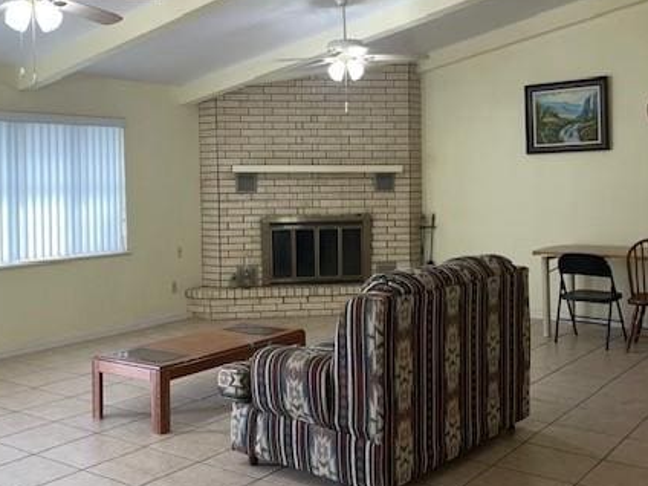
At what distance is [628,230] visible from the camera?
273 inches

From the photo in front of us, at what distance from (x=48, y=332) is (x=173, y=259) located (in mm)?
1548

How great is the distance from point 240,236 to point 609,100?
3.67 m

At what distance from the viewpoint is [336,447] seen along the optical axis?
341cm

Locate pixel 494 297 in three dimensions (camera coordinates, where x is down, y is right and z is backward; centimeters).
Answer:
(26, 84, -392)

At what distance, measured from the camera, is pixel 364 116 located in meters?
7.98

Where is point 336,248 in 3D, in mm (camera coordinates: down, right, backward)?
(51, 131, -8055)

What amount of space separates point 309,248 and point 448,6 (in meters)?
3.10

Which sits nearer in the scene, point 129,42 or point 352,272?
point 129,42

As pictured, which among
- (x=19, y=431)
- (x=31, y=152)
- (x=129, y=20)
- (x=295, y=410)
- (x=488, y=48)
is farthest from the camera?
(x=488, y=48)

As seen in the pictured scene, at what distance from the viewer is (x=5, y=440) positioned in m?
4.18

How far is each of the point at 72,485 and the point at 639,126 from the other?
214 inches

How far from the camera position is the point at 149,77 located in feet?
23.3

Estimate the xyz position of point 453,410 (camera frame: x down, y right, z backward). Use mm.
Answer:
(765, 591, -3670)

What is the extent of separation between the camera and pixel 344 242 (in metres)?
8.06

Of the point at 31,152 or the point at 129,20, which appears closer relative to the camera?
the point at 129,20

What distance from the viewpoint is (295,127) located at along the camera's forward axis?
7.90 metres

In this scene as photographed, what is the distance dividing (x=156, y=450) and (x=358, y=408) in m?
1.31

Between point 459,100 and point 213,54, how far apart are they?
2610mm

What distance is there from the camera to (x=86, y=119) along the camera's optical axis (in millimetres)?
6678

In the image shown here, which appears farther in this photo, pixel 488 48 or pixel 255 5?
pixel 488 48

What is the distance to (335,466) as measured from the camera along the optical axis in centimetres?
342

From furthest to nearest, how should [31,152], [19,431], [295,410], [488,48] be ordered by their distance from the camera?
1. [488,48]
2. [31,152]
3. [19,431]
4. [295,410]
